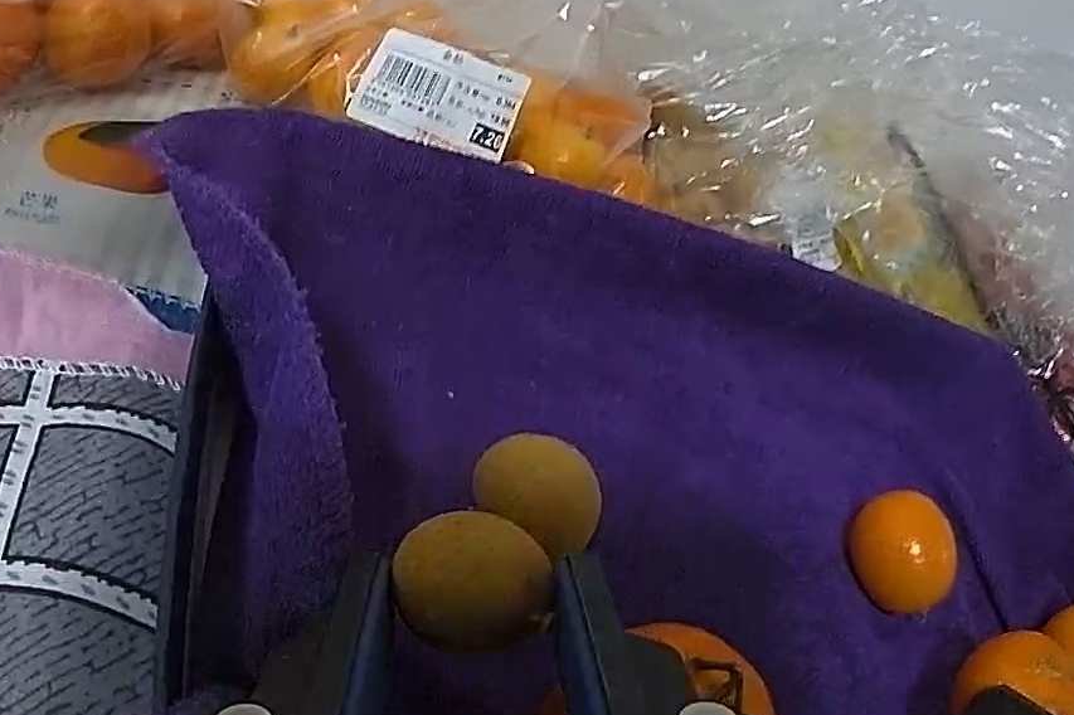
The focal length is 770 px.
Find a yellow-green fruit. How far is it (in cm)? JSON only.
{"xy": [472, 582], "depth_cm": 11.2}
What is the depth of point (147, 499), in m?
0.140
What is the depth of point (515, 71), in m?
0.247
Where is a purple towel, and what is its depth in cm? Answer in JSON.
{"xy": [417, 304], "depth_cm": 20.1}
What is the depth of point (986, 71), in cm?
26.7
